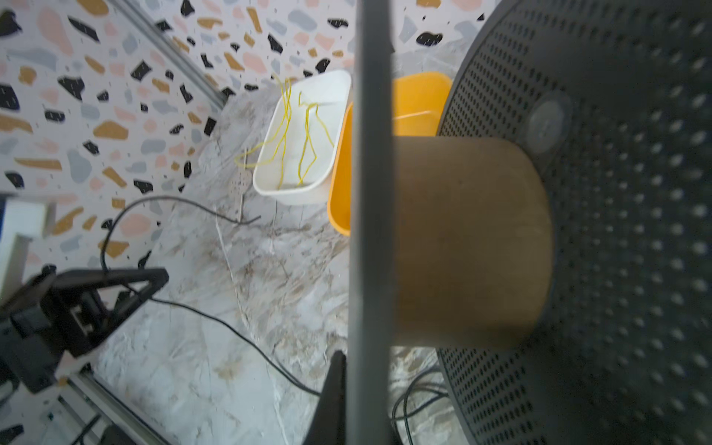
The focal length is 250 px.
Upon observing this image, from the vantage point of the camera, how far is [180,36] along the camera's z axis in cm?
62.5

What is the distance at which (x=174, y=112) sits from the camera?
0.69 m

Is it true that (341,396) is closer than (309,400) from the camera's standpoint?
Yes

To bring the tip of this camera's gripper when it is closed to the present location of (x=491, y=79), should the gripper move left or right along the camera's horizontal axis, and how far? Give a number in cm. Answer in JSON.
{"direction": "right", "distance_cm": 6.3}

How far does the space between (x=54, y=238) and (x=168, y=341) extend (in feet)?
1.07

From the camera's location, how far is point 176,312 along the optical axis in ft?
1.56

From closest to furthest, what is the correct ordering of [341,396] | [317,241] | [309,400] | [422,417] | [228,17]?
[341,396]
[422,417]
[309,400]
[317,241]
[228,17]

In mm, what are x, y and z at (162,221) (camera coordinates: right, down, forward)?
(-506, 5, 677)

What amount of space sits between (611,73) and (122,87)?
839 mm

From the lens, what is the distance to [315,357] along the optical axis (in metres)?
0.33

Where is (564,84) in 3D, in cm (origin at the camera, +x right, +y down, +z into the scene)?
(6.5, -3.8, 7.6)

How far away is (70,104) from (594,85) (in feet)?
2.66

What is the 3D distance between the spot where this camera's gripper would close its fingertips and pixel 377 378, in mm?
59

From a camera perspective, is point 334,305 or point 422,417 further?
point 334,305

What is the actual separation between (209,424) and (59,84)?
672 millimetres

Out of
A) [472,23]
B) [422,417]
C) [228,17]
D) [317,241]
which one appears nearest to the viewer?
[422,417]

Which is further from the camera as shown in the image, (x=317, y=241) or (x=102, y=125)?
(x=102, y=125)

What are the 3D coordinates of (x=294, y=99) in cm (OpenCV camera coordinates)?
(-11.4, -23.1, 51.4)

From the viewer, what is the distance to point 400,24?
48.5 cm

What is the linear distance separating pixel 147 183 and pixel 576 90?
0.82m

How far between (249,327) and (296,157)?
30.5cm

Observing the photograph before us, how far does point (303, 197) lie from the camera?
1.316ft

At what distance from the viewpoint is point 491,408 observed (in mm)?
94

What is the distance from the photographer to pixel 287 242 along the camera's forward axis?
433 mm

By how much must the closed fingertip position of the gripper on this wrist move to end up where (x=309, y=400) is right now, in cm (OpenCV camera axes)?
(-5.0, 16.3, 22.1)

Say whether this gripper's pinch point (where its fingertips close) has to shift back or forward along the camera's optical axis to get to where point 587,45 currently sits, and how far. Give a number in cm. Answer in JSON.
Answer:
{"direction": "back", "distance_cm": 2.4}

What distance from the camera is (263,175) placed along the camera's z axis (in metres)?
0.45
